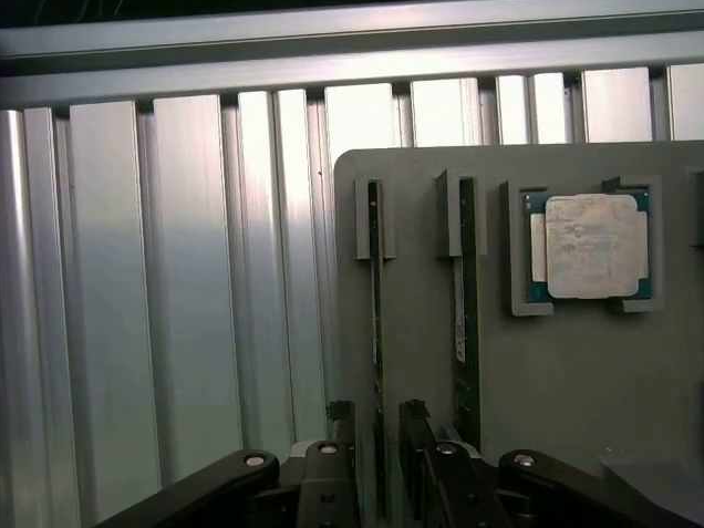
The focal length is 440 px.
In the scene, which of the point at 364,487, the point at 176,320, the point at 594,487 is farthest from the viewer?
the point at 176,320

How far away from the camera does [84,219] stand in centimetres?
20.5

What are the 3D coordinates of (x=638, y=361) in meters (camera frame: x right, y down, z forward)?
(0.127, 0.043, 0.191)

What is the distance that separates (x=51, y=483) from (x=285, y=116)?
0.206 metres

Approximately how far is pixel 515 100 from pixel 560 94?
0.84 inches

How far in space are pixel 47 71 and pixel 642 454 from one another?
32.8cm

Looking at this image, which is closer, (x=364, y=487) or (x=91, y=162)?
(x=364, y=487)

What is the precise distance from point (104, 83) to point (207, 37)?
5.4 centimetres

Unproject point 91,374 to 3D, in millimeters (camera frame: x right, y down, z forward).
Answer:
(-123, 52, 204)

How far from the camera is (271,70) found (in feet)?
0.671

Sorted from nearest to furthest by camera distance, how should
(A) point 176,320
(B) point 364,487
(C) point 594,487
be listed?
(C) point 594,487 < (B) point 364,487 < (A) point 176,320

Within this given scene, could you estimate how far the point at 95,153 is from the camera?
205mm

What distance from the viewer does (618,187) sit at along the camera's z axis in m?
0.183

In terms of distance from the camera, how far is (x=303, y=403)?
20.2 centimetres

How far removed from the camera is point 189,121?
20.5cm

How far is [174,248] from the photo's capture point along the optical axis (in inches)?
8.03

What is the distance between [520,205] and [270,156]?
114mm

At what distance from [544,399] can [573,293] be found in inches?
1.95

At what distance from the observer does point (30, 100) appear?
20.6 cm

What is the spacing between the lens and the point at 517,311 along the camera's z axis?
18.3cm

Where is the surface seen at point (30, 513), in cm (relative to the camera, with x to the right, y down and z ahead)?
(-15.3, 11.9, 20.4)

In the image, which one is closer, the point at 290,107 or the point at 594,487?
the point at 594,487

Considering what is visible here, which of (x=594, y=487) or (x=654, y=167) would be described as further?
(x=654, y=167)
